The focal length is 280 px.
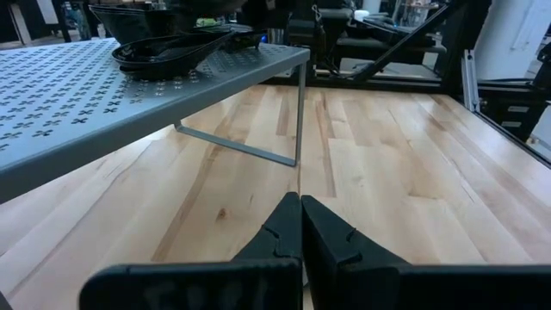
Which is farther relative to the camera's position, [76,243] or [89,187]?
[89,187]

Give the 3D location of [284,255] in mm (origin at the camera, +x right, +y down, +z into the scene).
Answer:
(1, 21, 61)

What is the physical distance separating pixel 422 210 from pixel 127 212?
1.113 feet

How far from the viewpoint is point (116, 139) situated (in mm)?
137

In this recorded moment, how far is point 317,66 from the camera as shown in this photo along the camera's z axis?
29.27 inches

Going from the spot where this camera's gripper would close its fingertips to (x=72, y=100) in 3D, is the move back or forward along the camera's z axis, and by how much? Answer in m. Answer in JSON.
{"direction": "forward", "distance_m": 0.051}

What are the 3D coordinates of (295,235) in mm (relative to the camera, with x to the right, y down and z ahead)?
(5, 20, 71)

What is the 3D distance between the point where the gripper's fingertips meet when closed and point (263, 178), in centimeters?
26.8

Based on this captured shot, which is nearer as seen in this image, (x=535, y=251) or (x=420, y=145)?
(x=535, y=251)

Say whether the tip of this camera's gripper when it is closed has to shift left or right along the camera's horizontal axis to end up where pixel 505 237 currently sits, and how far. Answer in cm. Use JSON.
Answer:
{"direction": "right", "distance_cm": 23.1}

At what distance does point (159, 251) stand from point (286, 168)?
0.196m

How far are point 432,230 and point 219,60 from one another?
28.0 cm

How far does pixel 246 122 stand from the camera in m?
0.517

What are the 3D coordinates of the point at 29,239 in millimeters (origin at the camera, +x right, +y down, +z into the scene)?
(-247, 82, 274)

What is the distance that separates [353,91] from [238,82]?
1.713ft

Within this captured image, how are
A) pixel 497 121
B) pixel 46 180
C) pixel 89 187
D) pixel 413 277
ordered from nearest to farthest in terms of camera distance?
pixel 413 277 → pixel 46 180 → pixel 89 187 → pixel 497 121

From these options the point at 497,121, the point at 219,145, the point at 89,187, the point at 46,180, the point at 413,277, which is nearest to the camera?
the point at 413,277

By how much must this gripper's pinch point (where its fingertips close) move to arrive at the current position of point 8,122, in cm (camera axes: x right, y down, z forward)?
(-14.0, -3.6, 2.4)

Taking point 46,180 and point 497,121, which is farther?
point 497,121

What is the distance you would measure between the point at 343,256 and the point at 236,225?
24.9 cm

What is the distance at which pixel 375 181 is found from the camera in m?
0.375

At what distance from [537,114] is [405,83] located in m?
0.315

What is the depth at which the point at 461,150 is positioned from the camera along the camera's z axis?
1.472 feet

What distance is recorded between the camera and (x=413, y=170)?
397 millimetres

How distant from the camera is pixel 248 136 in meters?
0.477

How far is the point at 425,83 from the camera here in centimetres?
69.3

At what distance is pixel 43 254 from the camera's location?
260 millimetres
